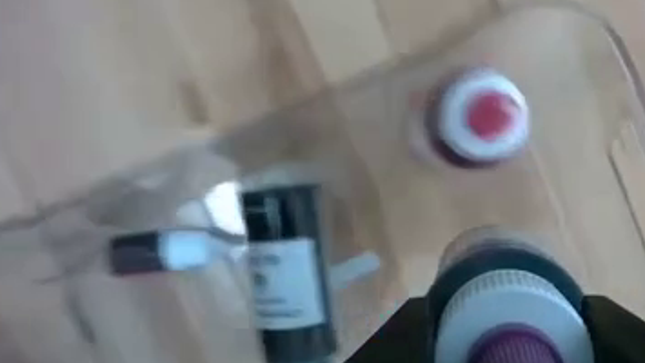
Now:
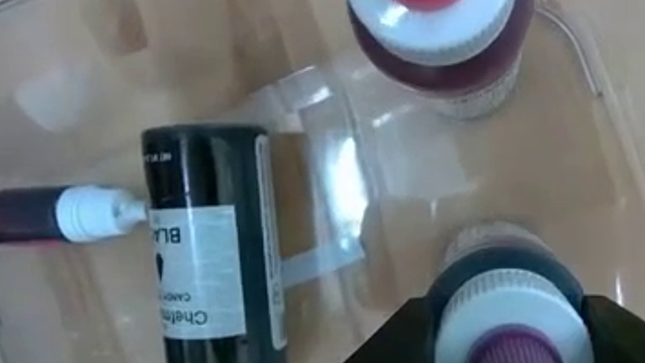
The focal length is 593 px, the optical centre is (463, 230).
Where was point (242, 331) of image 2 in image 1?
[320, 320]
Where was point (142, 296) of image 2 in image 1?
[213, 306]
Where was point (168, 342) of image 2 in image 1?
[266, 332]
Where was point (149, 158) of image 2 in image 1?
[246, 209]
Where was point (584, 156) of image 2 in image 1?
[520, 191]
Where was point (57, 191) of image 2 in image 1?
[156, 234]
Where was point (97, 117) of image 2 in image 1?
[172, 176]
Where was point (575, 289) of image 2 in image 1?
on the gripper
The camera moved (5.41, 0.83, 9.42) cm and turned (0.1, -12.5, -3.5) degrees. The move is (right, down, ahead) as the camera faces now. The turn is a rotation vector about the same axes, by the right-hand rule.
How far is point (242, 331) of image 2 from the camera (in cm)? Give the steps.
In image 1: (320, 320)
Lens distortion: small
Without the rotation = (320, 320) rotated by (-0.1, 12.5, 3.5) degrees = (447, 314)
Disparity in x = 447 - 242 = 205 px
Pixels from centre = 447 - 463 = -16 px
Depth = (focal length * move right - pixels from centre * move ahead) / disparity = (593 * 5.41 - (-16) * 9.42) / 205 = (3208.13 - (-150.72)) / 205 = 3358.85 / 205 = 16.4 cm
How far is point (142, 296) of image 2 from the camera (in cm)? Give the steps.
In image 1: (213, 306)
Lens distortion: small
Without the rotation = (213, 306) rotated by (-0.1, 12.5, 3.5) degrees = (351, 292)
Disparity in x = 351 - 142 = 209 px
Pixels from centre = 351 - 463 = -112 px
Depth = (focal length * move right - pixels from centre * move ahead) / disparity = (593 * 5.41 - (-112) * 9.42) / 209 = (3208.13 - (-1055.04)) / 209 = 4263.17 / 209 = 20.4 cm
